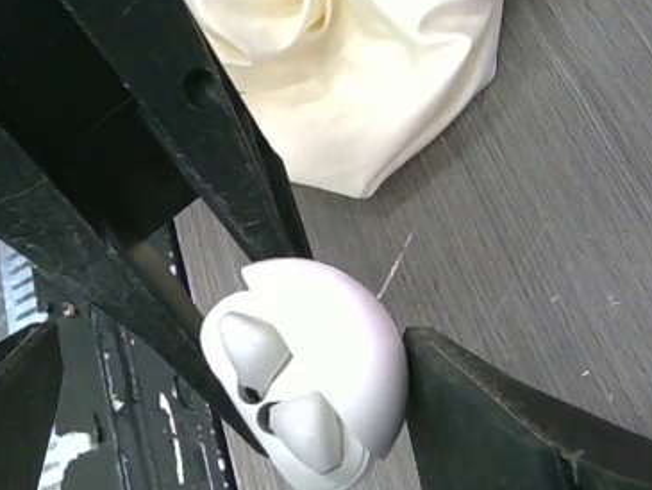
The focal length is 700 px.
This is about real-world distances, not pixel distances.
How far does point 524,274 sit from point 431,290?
0.04 meters

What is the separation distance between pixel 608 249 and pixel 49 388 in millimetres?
260

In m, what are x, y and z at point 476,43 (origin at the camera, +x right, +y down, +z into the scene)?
(0.069, -0.094, 0.341)

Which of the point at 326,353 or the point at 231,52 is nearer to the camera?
the point at 326,353

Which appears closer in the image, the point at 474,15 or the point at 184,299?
the point at 184,299

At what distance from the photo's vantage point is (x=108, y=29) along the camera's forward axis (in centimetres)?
13.7

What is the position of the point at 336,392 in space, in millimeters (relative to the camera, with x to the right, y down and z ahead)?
(2, 28, 134)

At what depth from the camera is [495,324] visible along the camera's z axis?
0.33 meters

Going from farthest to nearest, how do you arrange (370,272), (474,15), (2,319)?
(2,319) → (370,272) → (474,15)

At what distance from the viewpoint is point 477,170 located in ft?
1.17

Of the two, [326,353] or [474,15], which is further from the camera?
[474,15]

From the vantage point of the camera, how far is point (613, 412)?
0.30 meters

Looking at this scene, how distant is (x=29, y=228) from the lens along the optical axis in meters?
0.15

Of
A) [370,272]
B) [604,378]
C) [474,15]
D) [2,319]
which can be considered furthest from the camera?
[2,319]

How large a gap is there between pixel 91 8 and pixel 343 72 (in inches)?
9.48

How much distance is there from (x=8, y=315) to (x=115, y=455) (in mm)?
128

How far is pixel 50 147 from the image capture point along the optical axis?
0.17 m

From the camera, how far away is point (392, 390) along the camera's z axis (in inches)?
5.21

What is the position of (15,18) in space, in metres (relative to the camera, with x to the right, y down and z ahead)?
(-0.065, -0.047, 0.140)

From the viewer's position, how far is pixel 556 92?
0.35 meters

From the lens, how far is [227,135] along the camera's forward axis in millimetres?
154

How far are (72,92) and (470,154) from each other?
0.24 m

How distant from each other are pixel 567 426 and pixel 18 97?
5.10 inches
